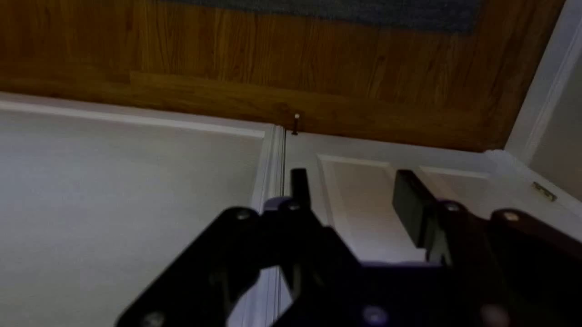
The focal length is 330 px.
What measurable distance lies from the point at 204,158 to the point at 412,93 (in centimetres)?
81.8

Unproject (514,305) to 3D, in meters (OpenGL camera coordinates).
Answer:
(0.047, -0.030, -0.072)

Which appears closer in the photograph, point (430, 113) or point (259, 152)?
point (259, 152)

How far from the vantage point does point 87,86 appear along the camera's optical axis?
126.6cm

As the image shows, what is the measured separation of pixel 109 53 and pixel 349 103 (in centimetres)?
90.9

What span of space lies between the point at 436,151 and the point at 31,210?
4.213 feet

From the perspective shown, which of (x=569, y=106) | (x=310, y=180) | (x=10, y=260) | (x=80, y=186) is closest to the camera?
(x=10, y=260)

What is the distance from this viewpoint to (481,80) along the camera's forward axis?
1.265 metres

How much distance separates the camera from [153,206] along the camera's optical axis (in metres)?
0.730

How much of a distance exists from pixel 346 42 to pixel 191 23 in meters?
0.552

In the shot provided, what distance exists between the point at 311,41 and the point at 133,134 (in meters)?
0.690

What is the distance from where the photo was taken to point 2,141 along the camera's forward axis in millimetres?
933

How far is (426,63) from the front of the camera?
1.234 meters

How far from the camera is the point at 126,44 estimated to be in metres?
1.202

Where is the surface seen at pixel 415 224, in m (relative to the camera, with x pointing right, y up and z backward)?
(0.053, -0.026, -0.145)

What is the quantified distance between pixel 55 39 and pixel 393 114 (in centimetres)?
127.8

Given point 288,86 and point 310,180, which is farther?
point 288,86

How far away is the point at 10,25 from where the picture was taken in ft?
3.872

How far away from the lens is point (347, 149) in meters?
1.220

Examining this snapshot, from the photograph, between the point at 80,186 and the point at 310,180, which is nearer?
the point at 80,186

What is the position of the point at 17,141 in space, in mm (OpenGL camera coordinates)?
(-779, 67, -945)

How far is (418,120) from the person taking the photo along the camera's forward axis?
132.7 cm

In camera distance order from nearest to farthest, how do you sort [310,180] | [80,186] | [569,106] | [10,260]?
1. [10,260]
2. [80,186]
3. [310,180]
4. [569,106]
